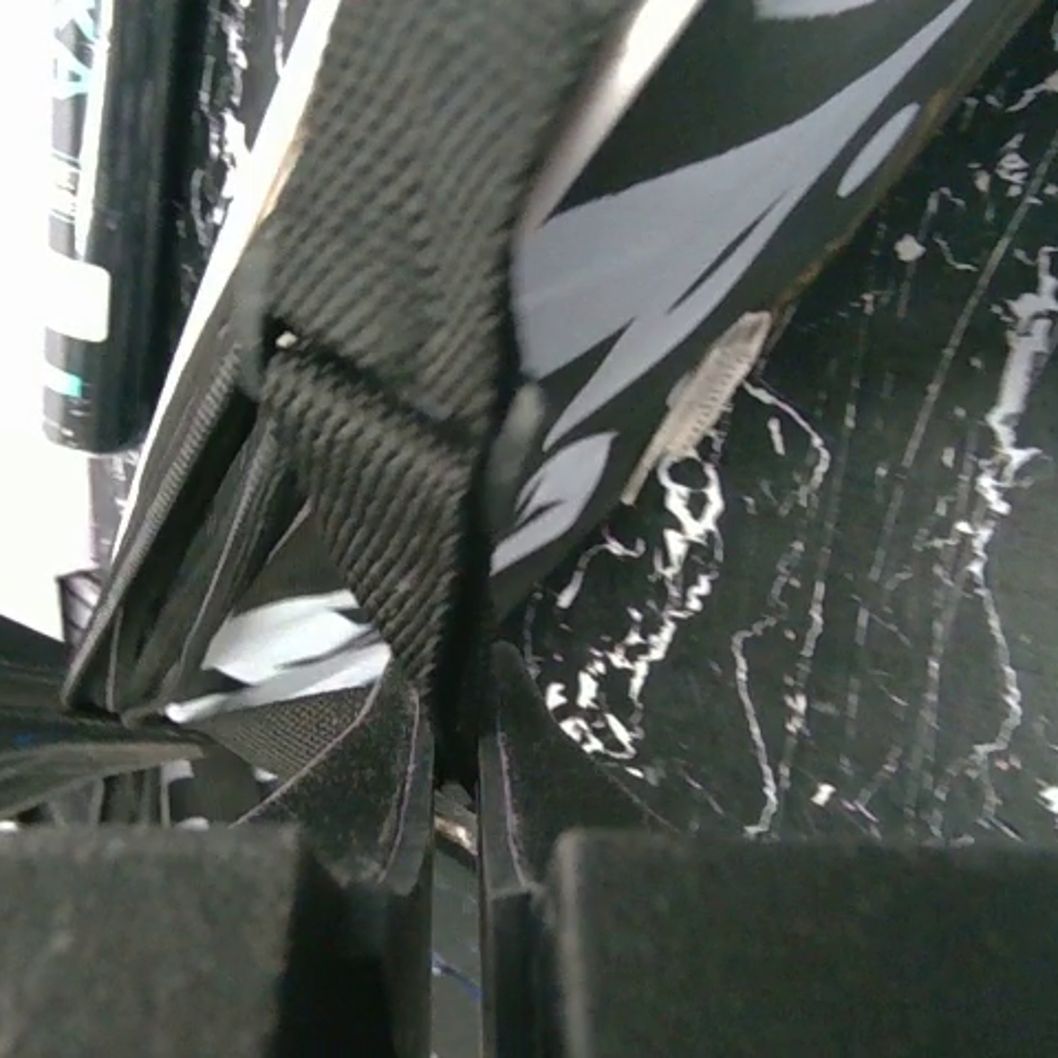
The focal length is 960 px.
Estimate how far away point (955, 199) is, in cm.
24.4
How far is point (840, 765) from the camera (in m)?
0.295
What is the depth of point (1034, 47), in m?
0.225
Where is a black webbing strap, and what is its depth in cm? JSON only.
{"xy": [448, 78], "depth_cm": 8.0}
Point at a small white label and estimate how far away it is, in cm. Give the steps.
Position in the image: (78, 285)
Opposite edges: (79, 261), (79, 338)
Apparent size = 338 - 261 = 77 px
Physical size ≈ 4.3 cm
Distance = focal length · physical size / apparent size = 960 · 4.3 / 77 = 53.6 cm
